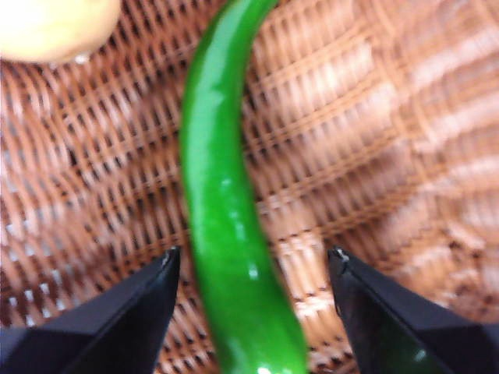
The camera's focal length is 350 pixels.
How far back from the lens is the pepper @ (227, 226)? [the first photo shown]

I'd say 11.4 cm.

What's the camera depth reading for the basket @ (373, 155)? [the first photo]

Around 14.2 cm.

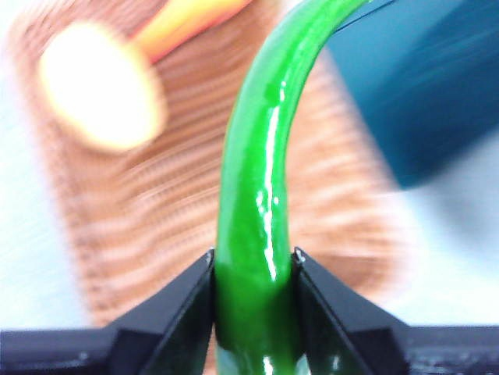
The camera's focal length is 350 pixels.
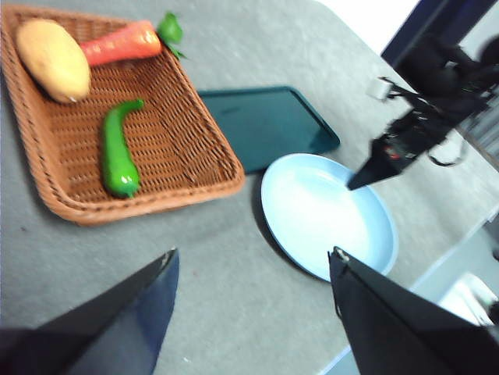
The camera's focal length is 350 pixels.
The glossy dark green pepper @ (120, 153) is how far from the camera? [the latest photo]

35.4 cm.

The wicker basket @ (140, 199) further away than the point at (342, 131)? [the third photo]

no

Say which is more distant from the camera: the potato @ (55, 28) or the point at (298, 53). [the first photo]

Farther: the point at (298, 53)

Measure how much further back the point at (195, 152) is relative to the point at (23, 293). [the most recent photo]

Depth difference is 13.8 cm.

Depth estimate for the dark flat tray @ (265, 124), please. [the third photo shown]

56.9 cm or so.

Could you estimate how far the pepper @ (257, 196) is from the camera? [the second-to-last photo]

10.3 cm from the camera.

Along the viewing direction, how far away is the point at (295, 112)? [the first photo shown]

I'd say 14.3 cm.

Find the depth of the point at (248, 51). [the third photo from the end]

Somewhere near 13.2 cm.

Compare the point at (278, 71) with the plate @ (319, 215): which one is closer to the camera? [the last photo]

The plate @ (319, 215) is closer to the camera.

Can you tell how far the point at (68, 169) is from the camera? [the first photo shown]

Approximately 14.3 cm.

